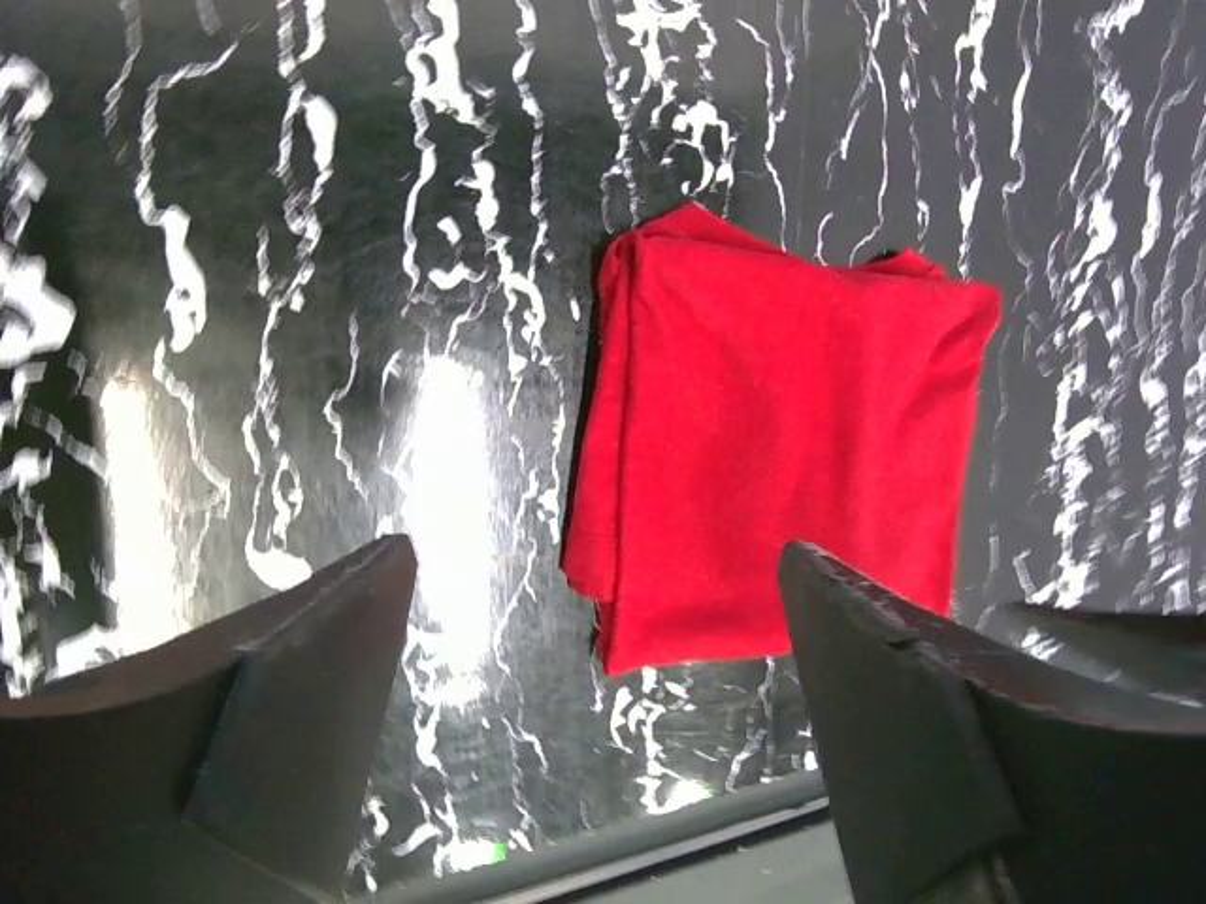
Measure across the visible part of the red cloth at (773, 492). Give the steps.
Physical size ≈ 21.2 cm
Edges: (753, 655), (803, 263)
Apparent size = sqrt((803 - 753)^2 + (655 - 263)^2) = 395 px
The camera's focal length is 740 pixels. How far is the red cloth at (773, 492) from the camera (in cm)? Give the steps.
Distance = focal length * physical size / apparent size = 740 * 21.2 / 395 = 39.7 cm
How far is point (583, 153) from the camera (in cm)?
34.8
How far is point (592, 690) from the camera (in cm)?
40.0
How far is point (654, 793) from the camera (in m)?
0.43
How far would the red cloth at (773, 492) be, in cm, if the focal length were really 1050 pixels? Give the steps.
Distance = focal length * physical size / apparent size = 1050 * 21.2 / 395 = 56.4 cm
